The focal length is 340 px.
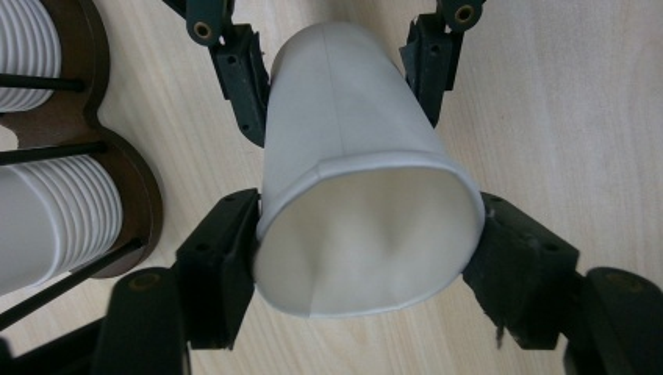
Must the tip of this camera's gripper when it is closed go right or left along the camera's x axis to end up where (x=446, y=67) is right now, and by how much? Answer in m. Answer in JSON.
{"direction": "right", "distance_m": 0.026}

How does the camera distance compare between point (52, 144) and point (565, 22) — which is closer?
point (565, 22)

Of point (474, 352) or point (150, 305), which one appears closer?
point (150, 305)

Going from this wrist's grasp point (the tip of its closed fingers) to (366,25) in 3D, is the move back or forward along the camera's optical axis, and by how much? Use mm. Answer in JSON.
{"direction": "forward", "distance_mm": 64}

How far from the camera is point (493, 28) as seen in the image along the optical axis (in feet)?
0.554

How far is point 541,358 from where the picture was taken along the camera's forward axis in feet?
0.673

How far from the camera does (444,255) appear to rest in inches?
3.33

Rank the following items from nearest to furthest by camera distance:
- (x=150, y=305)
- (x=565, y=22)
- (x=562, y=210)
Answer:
(x=150, y=305)
(x=565, y=22)
(x=562, y=210)

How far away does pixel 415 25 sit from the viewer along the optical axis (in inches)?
4.43

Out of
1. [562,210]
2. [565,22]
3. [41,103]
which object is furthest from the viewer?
[41,103]

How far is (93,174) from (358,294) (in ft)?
0.615

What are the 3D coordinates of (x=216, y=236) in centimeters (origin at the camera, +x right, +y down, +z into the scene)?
(-2.3, 1.0, 6.8)

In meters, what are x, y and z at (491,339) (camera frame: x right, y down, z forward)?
(0.099, 0.094, 0.207)

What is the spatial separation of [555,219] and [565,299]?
14.3 cm

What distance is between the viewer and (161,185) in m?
0.219

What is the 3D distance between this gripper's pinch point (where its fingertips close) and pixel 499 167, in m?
0.109

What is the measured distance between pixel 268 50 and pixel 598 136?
180 millimetres

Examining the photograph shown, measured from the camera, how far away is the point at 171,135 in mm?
210

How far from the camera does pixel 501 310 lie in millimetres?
75

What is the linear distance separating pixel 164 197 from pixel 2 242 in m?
0.082

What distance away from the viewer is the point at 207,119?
8.03 inches

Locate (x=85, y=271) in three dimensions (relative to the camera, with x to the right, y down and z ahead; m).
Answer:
(-0.131, 0.044, 0.178)

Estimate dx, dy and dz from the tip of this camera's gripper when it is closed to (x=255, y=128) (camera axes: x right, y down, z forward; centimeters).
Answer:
(-3.8, -2.9, 1.4)

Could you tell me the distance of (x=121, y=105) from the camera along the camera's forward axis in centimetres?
21.1

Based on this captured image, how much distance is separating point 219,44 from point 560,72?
0.533 ft

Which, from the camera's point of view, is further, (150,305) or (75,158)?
(75,158)

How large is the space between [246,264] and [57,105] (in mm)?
207
